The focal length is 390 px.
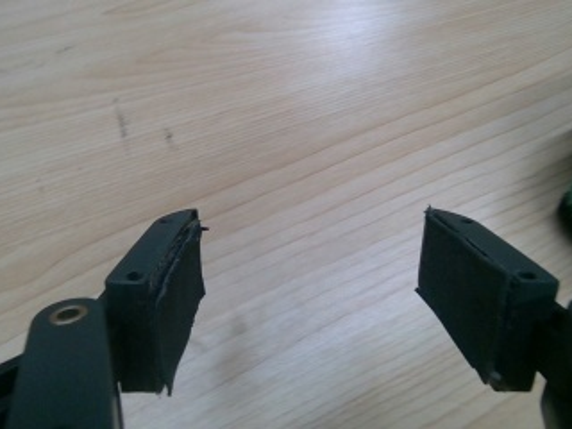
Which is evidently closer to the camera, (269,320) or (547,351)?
(547,351)

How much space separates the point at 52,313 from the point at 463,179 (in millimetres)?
173

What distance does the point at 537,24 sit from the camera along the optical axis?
239 millimetres

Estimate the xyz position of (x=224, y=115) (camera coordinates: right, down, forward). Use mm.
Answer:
(-32, -52, 203)

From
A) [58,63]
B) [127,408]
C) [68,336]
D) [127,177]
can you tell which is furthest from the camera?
[58,63]

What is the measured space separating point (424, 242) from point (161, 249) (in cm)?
6.7

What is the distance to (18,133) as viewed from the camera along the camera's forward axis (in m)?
0.197

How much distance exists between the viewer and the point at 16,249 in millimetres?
165

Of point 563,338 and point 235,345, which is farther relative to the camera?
point 235,345

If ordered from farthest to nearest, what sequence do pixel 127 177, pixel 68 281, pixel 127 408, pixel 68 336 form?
1. pixel 127 177
2. pixel 68 281
3. pixel 127 408
4. pixel 68 336

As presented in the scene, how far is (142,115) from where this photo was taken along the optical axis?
0.203 metres

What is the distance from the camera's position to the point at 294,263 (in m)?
0.162

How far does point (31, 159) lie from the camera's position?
0.617ft

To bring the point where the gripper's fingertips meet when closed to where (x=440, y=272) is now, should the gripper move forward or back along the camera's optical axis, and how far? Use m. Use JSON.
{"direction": "back", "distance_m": 0.020}

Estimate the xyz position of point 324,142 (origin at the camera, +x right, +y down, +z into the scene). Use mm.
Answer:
(19, -36, 194)

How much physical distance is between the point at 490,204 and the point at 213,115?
14.1 centimetres

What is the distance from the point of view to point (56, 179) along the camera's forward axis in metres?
0.183

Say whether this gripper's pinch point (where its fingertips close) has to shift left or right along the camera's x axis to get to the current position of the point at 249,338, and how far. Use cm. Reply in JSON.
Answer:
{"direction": "left", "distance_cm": 1.9}

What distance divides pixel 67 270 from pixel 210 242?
61 mm

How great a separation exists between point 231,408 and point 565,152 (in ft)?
0.627

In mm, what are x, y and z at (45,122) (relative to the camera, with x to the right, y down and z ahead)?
(-128, -49, 200)

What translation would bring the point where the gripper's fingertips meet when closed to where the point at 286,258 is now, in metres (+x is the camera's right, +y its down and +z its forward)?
(-0.005, 0.011, 0.050)

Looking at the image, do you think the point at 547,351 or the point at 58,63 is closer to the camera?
the point at 547,351

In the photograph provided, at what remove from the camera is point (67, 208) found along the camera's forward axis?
0.175 meters

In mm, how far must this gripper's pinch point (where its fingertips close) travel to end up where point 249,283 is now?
53

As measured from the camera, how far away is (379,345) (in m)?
0.146

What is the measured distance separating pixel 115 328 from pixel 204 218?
10.5cm
